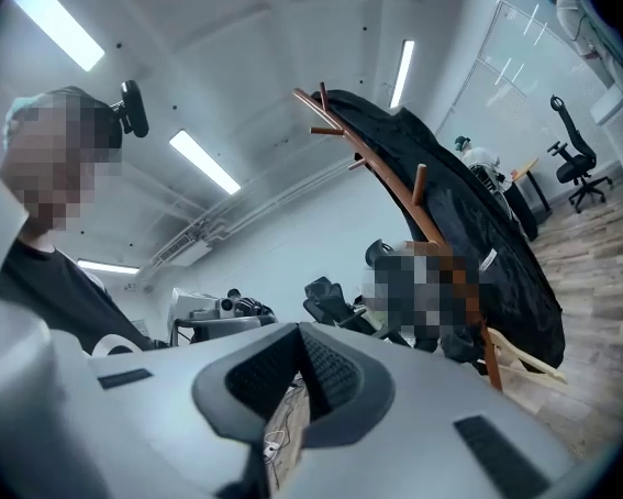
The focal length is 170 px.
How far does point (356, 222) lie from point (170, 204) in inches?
143.07

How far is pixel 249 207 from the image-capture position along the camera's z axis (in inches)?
130.00

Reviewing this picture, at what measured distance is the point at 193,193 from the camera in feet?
8.875

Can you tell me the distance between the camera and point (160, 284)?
3.541 metres

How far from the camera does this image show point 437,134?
296.1cm

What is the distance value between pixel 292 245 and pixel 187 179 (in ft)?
7.811

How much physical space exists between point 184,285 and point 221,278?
119.3 centimetres

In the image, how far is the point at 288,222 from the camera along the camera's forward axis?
3461mm

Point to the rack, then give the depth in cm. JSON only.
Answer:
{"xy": [393, 181], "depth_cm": 38.3}

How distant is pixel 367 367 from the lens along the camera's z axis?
0.199 ft

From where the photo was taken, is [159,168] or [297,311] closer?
[159,168]

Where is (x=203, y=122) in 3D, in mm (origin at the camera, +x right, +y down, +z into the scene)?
(-1587, -1894, 1814)

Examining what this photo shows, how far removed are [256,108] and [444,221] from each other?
10.199 ft

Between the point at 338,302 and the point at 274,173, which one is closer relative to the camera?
the point at 338,302

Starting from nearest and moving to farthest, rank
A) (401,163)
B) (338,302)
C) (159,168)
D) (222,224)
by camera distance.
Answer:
(401,163), (338,302), (159,168), (222,224)

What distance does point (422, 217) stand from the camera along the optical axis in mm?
358

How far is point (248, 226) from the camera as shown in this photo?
3.526 metres

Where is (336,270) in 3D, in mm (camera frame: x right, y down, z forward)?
(495, 420, 3219)
